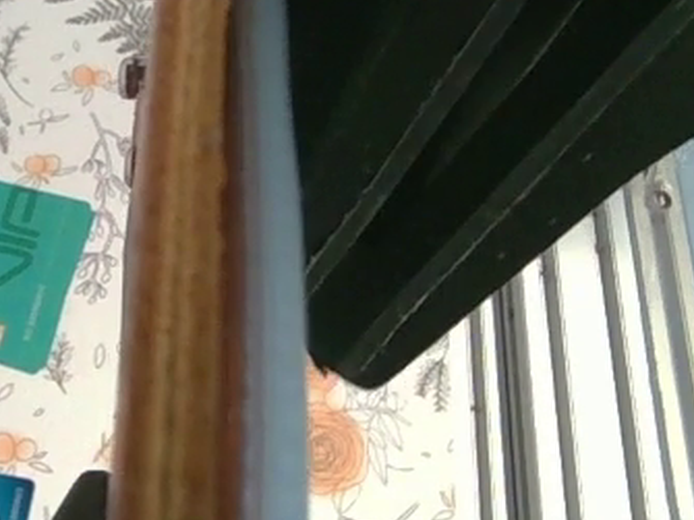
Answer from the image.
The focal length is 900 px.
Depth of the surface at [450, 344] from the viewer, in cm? Approx. 44.8 cm
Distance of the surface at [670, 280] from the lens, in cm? Approx. 48.9 cm
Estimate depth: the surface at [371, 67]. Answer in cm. Approx. 7.5 cm
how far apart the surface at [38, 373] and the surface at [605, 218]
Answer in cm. Approx. 29.5 cm
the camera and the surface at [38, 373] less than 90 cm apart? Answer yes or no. Yes
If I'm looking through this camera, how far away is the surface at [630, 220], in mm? Approx. 497 mm
